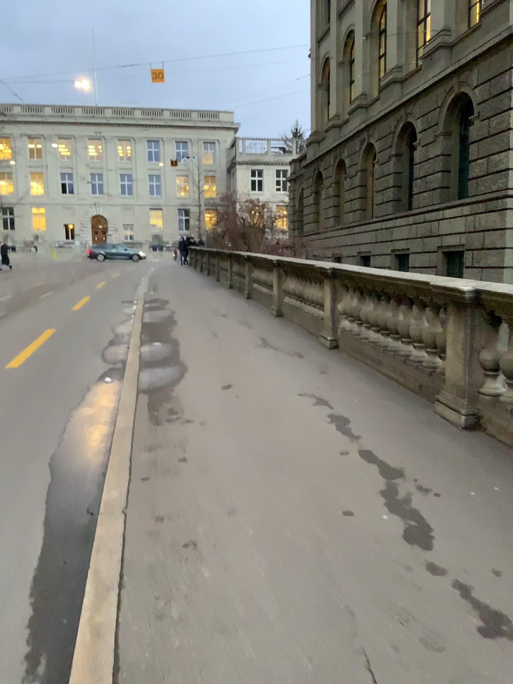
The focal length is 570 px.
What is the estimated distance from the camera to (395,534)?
2.84m

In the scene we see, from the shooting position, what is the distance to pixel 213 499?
130 inches

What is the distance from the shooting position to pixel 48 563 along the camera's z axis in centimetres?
284

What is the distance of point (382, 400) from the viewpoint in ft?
16.4

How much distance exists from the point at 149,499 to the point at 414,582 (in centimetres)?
157

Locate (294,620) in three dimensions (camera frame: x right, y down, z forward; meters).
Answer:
(0.15, 1.14, 2.27)

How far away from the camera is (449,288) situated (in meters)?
4.42

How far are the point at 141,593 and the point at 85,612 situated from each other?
0.24 metres

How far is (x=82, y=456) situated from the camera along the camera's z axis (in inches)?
166

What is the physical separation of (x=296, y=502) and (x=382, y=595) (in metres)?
0.92

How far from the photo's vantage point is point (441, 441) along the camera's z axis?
402 cm

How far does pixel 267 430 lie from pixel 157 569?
6.25 feet

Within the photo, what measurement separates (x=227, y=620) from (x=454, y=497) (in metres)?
1.55

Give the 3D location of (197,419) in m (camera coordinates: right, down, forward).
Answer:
(-0.48, 0.70, 4.72)

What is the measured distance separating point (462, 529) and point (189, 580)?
1374 millimetres

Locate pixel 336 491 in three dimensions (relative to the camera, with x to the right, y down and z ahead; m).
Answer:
(0.48, 0.92, 3.36)

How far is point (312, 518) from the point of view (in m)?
3.06

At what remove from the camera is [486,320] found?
4.05 metres
